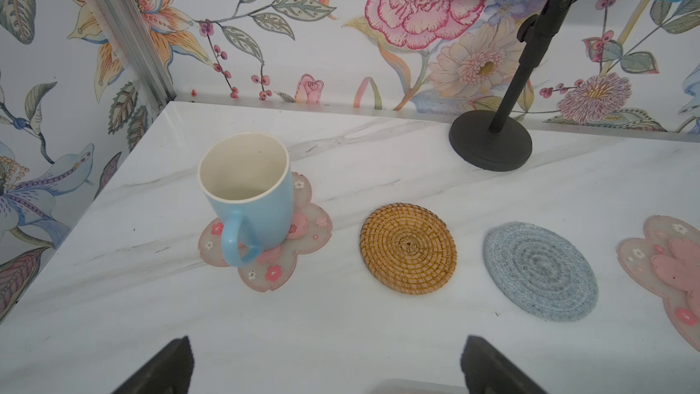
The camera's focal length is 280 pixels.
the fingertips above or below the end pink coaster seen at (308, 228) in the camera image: below
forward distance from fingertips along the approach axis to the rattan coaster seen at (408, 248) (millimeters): 197
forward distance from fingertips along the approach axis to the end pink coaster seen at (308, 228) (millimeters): 227
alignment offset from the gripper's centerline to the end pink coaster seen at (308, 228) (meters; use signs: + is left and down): [0.020, 0.101]
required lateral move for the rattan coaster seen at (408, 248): right
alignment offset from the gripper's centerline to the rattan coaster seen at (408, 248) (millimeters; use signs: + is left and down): [-94, 107]
